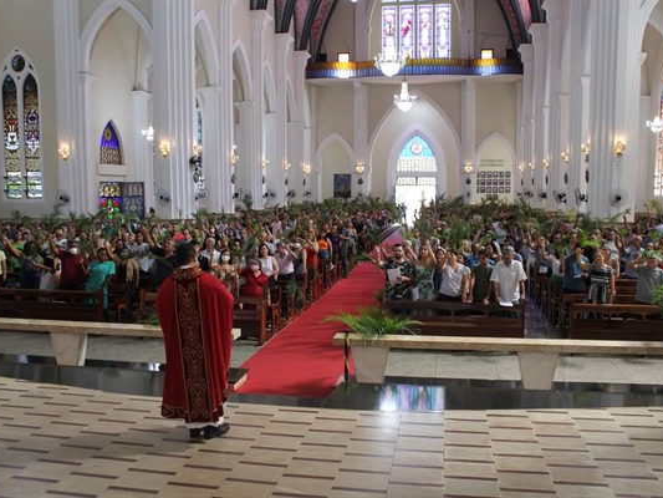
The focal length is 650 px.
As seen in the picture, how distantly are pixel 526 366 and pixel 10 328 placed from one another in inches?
223

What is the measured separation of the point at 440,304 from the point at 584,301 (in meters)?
2.19

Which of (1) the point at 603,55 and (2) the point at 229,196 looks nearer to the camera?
(1) the point at 603,55

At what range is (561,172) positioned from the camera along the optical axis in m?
24.1

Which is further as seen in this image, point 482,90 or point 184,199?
point 482,90

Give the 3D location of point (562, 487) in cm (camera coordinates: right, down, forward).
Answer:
(147, 151, 411)

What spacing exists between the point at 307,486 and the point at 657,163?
86.8 feet

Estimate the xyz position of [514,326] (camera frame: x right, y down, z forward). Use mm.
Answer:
(2308, 981, 8191)

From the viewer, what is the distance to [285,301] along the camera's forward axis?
11.0 metres

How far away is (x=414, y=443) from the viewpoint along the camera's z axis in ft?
16.0

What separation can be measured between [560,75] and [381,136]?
16290 mm

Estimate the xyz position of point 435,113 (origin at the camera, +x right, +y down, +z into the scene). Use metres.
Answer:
(6.30, -8.14, 39.20)

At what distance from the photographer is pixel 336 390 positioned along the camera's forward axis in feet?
20.4

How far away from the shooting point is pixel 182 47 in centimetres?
1860

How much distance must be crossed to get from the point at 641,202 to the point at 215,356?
1038 inches

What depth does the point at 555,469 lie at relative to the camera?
14.3ft

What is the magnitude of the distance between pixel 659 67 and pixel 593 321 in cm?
2196

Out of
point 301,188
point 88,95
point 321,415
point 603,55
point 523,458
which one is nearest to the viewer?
point 523,458

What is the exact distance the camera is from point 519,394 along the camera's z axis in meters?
6.07

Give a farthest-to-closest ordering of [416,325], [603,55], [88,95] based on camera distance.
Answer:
[88,95] > [603,55] > [416,325]

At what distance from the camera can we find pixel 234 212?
23469 millimetres

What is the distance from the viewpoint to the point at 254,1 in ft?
87.6

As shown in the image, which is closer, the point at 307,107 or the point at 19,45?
the point at 19,45
